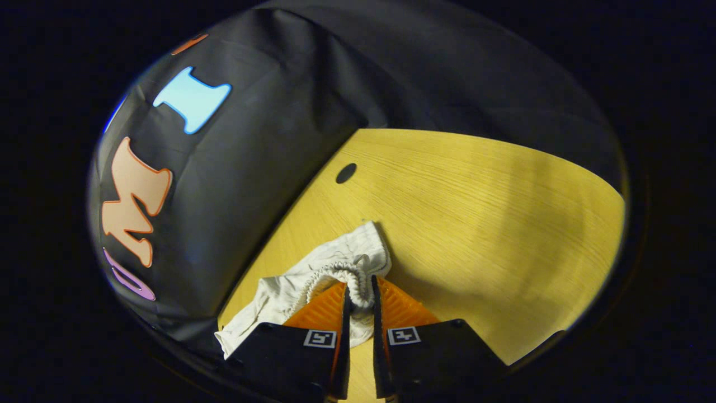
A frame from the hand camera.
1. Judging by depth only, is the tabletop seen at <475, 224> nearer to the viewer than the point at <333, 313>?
No.
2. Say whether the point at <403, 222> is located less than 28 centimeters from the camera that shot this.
Yes.
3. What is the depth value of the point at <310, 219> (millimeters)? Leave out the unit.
333
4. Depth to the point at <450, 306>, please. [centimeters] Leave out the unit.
11.4
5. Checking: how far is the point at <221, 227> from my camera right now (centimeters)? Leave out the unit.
34.0
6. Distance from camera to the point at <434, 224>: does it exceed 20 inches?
No.
